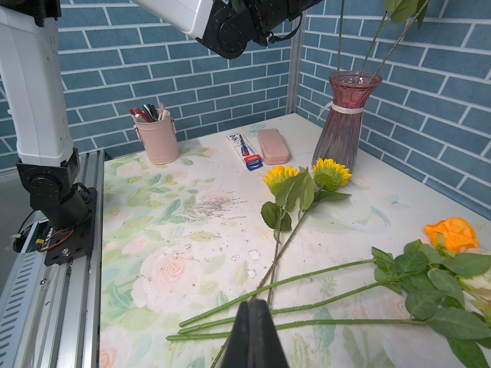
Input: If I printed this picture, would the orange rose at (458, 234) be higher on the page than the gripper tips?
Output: yes
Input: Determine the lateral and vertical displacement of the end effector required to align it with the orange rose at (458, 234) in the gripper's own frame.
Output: 34.3 cm right and 12.3 cm down
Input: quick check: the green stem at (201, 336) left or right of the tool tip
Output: left
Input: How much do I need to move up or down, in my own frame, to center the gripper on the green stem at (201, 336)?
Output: 20.3 cm down
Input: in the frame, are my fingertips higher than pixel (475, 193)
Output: no
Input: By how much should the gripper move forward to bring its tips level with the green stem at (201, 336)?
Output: around 10.7 cm
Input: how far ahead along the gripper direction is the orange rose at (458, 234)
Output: around 21.5 cm
